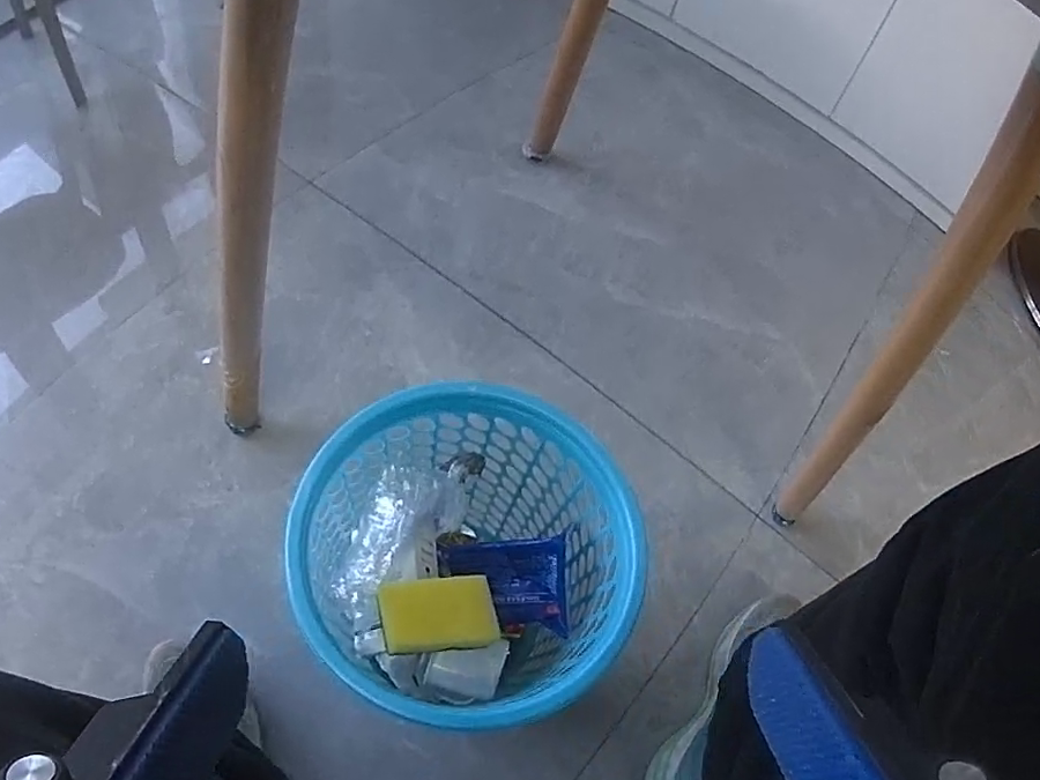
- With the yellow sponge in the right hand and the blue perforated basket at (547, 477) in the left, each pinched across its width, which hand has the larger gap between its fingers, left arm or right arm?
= left arm
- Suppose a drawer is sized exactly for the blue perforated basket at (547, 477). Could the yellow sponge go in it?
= yes
